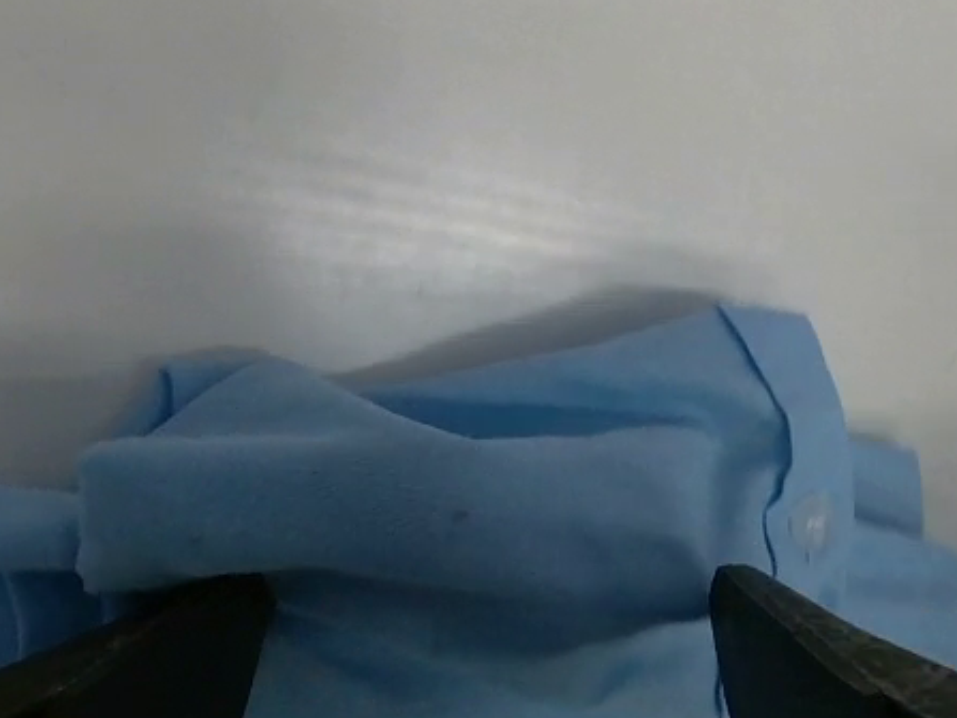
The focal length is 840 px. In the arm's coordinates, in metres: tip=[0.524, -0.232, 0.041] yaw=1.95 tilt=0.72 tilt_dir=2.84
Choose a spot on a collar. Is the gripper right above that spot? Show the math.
Collar: at (469, 487)
Going straight down, the gripper lands at: (474, 570)
Offset right in the picture ≈ -0.006 m
Offset up in the picture ≈ 0.020 m
Picture right, in the arm's axes = (cos(yaw), sin(yaw)) = (cos(1.95), sin(1.95)) = (-0.370, 0.929)
Picture up, in the arm's axes = (-sin(yaw), cos(yaw)) = (-0.929, -0.370)
Move = offset right × picture right + offset up × picture up = -0.006 × (-0.370, 0.929) + 0.020 × (-0.929, -0.370) = (-0.016, -0.013) m
Goal = tip + move = (0.524, -0.232) + (-0.016, -0.013) = (0.508, -0.245) m
Distance to move = √((-0.016)² + (-0.013)²) = 0.021 m
Lined up (within 0.02 m)? 0.021 ≥ 0.02, so no
